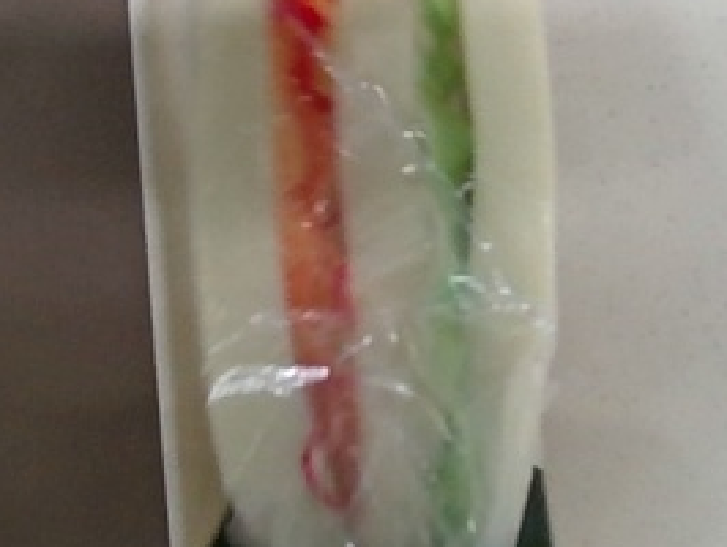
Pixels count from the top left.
which one closer to camera, the wedge at x=375, y=335 or the point at x=138, y=53?
wedge at x=375, y=335
depth check: the point at x=241, y=518 vs the point at x=118, y=447, which is farther
point at x=118, y=447
Out of the point at x=556, y=411 and the point at x=531, y=332, which one is the farther away?
point at x=556, y=411
Which of the point at x=356, y=444 or the point at x=613, y=280 is the shorter distance from the camera?
point at x=356, y=444
Measure the straight-line distance from the wedge at x=375, y=335 to the point at x=556, y=411. (in centimeters)
8.5
What's the length of the vector from the point at x=613, y=280 to the point at x=241, y=518 (centimeters)?
9.2
